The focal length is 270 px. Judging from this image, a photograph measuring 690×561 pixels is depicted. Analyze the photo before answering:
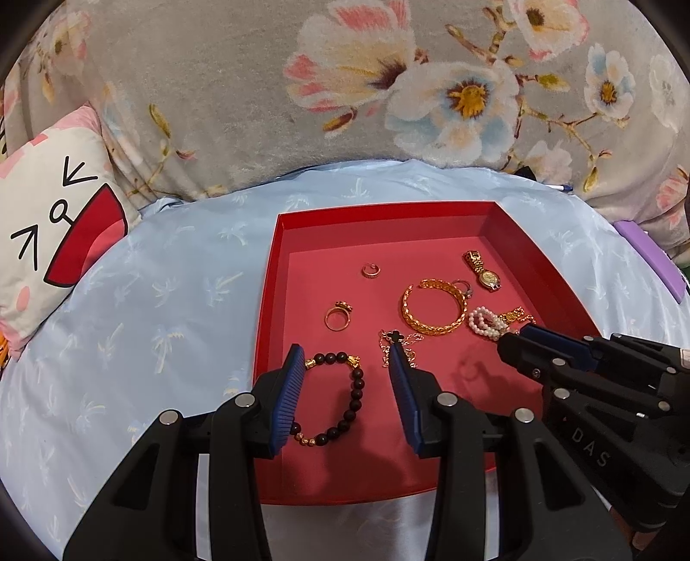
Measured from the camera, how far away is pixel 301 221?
0.847ft

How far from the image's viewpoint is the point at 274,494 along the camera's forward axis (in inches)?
4.24

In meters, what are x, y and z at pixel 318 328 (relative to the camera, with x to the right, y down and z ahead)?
(-0.021, 0.039, 0.211)

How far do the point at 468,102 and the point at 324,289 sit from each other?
343 mm

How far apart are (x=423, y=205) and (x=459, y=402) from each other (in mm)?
224

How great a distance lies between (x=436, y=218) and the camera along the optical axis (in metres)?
0.27

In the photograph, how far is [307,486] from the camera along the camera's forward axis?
12.2 centimetres

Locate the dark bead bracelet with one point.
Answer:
[341,401]

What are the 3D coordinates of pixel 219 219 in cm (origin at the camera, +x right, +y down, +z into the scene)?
(-17.1, -8.2, 32.6)

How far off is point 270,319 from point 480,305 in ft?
0.59

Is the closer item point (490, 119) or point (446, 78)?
point (446, 78)

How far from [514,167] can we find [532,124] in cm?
9.8

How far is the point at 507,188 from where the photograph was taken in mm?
347

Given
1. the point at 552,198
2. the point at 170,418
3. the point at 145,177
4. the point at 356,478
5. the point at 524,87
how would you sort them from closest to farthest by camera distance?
the point at 170,418
the point at 356,478
the point at 524,87
the point at 552,198
the point at 145,177

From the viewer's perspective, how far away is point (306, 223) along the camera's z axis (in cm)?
26.1

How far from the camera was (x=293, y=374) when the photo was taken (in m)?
0.10

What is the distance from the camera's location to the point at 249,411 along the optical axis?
6.9 centimetres

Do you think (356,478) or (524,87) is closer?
(356,478)
